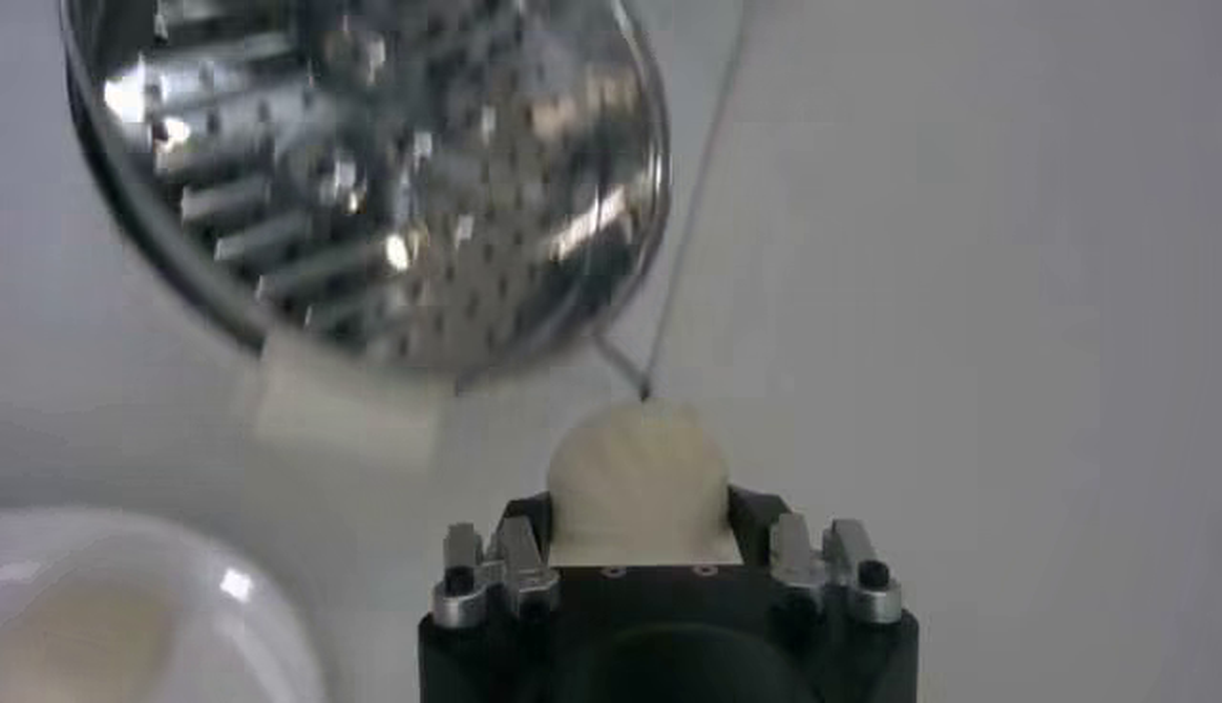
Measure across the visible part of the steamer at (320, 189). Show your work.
Physical size ≈ 28.6 cm
Endpoints: (102, 189), (669, 189)
Size in pixels = 669 - 102 = 567 px
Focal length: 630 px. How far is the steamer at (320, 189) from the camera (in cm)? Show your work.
Distance from the camera = focal length × physical size / size in pixels = 630 × 28.6 / 567 = 31.8 cm
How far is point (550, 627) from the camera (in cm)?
14.5
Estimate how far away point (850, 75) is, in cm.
64.0
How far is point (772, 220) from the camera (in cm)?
63.7
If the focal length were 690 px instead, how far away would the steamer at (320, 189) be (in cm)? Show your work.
Distance from the camera = focal length × physical size / size in pixels = 690 × 28.6 / 567 = 34.8 cm
